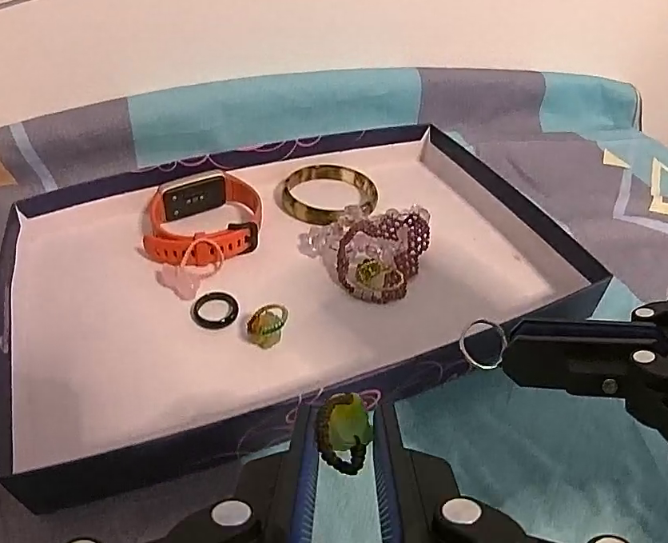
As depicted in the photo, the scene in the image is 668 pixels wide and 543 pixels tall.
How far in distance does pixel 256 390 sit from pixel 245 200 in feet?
0.439

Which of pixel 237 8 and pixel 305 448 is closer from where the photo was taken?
pixel 305 448

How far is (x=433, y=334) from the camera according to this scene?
0.238 meters

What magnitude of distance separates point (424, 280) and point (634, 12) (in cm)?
54.1

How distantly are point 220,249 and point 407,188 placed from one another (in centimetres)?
14.7

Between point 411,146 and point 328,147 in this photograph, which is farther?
point 411,146

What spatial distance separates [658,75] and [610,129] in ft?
0.757

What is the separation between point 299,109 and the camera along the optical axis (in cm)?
38.9

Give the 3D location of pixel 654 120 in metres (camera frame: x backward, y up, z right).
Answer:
(-0.646, 0.251, 0.516)

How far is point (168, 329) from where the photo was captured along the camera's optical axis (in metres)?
0.226

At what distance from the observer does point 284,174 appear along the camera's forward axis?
326mm

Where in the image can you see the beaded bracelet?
(378, 261)

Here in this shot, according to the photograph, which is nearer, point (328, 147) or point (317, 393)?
point (317, 393)

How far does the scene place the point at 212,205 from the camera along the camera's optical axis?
30.0 centimetres

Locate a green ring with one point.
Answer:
(343, 428)

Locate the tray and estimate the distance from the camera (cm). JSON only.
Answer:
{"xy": [506, 194], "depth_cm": 30.2}

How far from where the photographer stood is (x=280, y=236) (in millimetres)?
285

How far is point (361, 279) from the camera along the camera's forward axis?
25.4 centimetres

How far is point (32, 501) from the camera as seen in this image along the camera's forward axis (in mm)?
141

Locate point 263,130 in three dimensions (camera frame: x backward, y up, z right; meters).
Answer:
(-0.384, 0.114, -0.057)
